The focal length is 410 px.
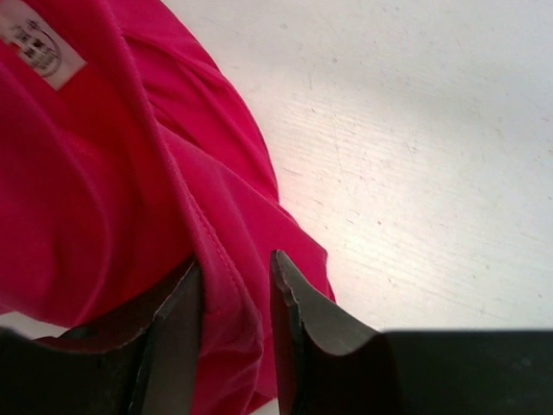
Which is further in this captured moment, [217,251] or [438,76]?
[438,76]

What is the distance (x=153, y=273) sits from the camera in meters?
0.15

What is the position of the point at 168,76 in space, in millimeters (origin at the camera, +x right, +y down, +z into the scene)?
(-66, -80, 248)

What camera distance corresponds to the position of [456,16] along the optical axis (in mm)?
286

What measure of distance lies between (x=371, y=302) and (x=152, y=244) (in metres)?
0.14

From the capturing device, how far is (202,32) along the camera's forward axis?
271 mm

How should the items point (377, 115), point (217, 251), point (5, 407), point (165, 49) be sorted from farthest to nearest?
point (377, 115) → point (165, 49) → point (217, 251) → point (5, 407)

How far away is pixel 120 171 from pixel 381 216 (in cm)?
16.3

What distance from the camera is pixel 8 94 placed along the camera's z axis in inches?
4.95

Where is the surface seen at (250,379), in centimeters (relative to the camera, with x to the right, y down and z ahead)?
(-1.2, 7.8, 18.2)

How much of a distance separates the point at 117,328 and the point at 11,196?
96mm

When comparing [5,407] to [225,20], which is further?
[225,20]

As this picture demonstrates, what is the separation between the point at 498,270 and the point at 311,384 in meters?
0.23

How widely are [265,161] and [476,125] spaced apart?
141 mm

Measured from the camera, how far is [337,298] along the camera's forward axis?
24.4cm

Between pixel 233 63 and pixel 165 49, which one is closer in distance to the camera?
pixel 165 49

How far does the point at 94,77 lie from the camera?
0.14m

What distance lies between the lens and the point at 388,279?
0.25 metres

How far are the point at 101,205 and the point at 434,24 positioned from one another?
252 mm

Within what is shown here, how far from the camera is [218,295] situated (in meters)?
0.14

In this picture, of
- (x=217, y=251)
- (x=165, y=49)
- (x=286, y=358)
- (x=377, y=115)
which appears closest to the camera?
(x=286, y=358)

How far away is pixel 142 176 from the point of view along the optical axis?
147 millimetres

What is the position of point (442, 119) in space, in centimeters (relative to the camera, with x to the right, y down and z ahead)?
(10.8, -5.7, 27.1)
